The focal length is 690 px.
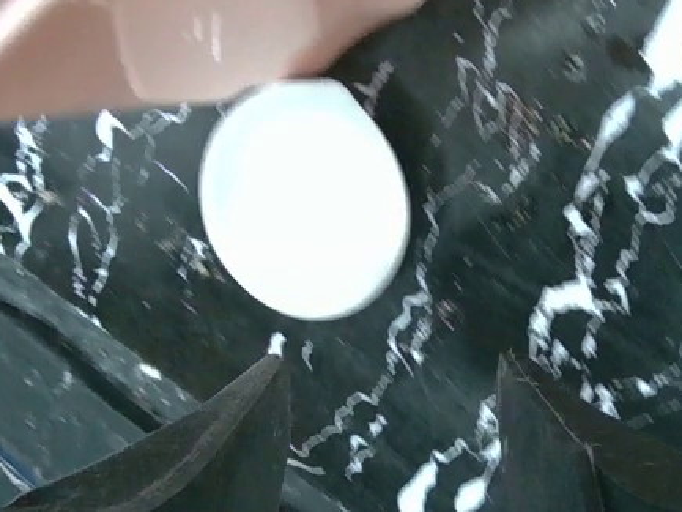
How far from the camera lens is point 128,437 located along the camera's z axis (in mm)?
281

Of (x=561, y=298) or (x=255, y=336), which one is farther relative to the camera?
(x=255, y=336)

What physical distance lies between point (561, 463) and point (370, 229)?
0.110 meters

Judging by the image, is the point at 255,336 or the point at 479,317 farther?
the point at 255,336

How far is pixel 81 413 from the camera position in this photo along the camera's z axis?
293 mm

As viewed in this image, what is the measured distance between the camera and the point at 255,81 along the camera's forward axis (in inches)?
7.03

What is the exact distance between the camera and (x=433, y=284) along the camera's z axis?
0.660ft

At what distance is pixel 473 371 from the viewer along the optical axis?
0.200 meters

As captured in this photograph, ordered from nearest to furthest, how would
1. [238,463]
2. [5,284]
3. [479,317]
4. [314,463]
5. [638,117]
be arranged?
[238,463] → [638,117] → [479,317] → [314,463] → [5,284]

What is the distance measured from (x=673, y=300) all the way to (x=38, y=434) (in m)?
0.268

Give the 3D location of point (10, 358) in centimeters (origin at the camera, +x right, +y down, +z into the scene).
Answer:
(-14.3, 4.5, 30.9)

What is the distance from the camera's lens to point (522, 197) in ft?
0.601

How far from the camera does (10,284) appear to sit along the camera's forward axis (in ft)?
0.991

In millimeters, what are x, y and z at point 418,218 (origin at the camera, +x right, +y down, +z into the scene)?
(23, -11, 199)

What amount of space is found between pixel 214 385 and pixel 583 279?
0.453ft

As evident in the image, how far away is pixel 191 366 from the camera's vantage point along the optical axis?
0.255m

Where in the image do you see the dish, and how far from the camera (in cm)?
(306,204), 20.1 cm

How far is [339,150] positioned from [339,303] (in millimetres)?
42
